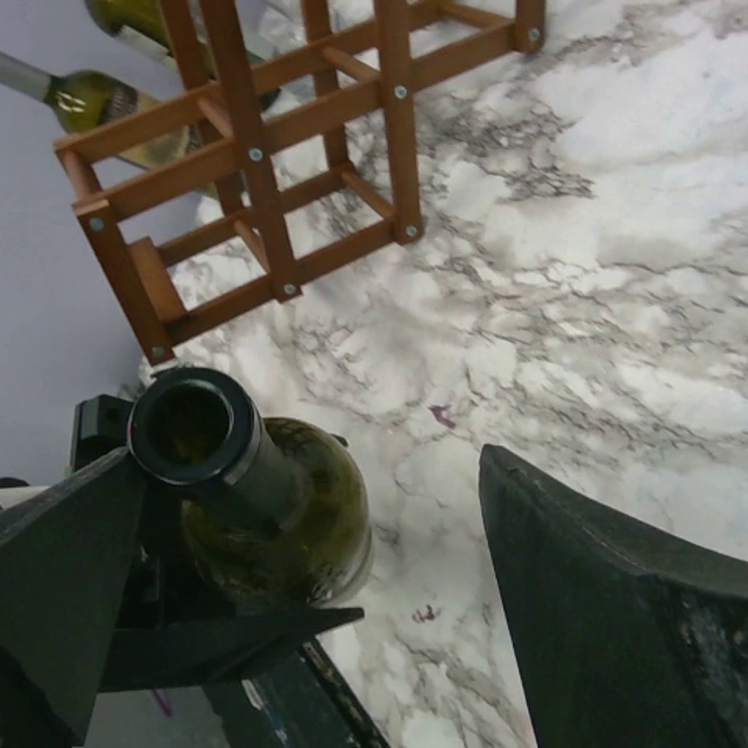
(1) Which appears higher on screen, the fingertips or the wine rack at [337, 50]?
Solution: The wine rack at [337, 50]
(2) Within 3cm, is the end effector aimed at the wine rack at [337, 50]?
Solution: No
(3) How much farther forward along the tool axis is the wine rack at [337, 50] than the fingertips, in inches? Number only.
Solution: 15.9
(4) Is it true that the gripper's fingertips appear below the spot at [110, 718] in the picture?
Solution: No
